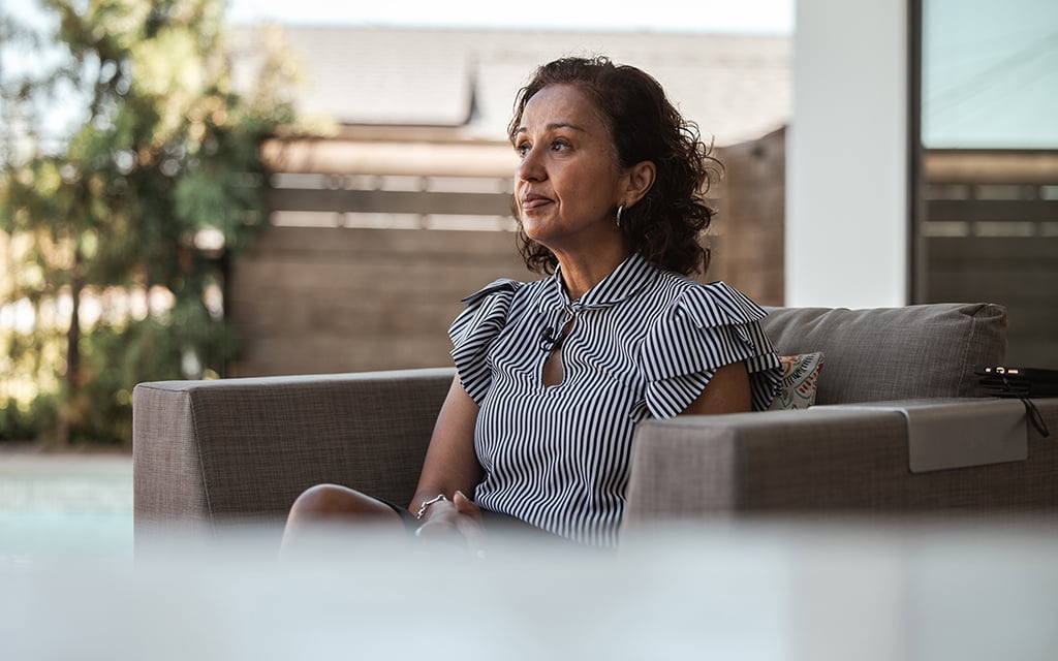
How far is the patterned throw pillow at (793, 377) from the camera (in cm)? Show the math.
Opposite edges: (803, 354), (791, 409)
Physical size ≈ 8.6 cm
Apparent size = √((803 − 791)² + (409 − 354)²) = 56 px
Focal length ≈ 1190 px
Distance = focal length × physical size / apparent size = 1190 × 8.6 / 56 = 182.8 cm
